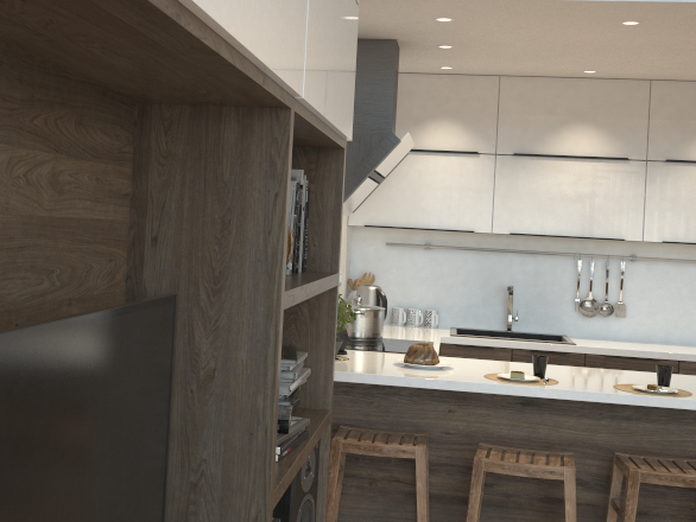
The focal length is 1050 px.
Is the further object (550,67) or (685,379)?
(550,67)

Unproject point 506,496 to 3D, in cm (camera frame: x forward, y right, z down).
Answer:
(454, 66, 99)

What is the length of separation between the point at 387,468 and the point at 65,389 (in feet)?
10.9

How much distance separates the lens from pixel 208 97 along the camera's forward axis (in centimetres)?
190

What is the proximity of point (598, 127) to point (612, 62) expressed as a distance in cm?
65

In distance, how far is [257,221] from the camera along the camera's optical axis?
203 centimetres

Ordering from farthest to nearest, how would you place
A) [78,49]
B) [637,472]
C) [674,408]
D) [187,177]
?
1. [674,408]
2. [637,472]
3. [187,177]
4. [78,49]

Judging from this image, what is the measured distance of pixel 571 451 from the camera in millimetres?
4511

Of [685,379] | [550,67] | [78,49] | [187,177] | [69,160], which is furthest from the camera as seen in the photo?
[550,67]

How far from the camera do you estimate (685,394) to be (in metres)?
4.36

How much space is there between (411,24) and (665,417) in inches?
80.3

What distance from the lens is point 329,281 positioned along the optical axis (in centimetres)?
282

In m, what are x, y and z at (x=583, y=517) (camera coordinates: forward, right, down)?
(4.51, 0.97, 1.06)

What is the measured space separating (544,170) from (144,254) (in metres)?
4.57

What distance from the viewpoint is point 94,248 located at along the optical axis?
187 centimetres

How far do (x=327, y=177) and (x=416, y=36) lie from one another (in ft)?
7.66

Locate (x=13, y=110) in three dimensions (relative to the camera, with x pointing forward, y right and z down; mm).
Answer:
(1482, -483, -217)

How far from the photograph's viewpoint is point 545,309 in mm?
6656

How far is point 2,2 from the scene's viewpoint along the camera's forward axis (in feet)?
3.62

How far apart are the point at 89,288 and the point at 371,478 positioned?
293 cm

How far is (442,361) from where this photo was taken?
4.79 meters

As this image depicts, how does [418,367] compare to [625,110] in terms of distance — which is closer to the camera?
[418,367]

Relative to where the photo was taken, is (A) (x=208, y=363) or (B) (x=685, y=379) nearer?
(A) (x=208, y=363)
